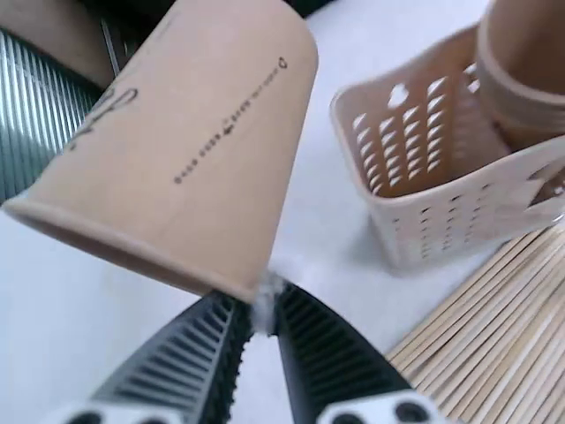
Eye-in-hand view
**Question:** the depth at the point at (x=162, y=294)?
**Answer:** From where the picture was taken, the point at (x=162, y=294) is about 15.8 inches away.

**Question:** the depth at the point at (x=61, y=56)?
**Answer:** From where the picture was taken, the point at (x=61, y=56) is about 42.0 inches away.

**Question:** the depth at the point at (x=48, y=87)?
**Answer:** From where the picture was taken, the point at (x=48, y=87) is about 39.9 inches away.

